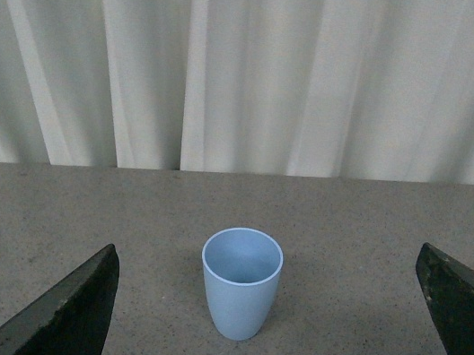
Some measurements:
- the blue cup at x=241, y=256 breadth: 6.7 centimetres
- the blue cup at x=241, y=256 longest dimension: 11.5 centimetres
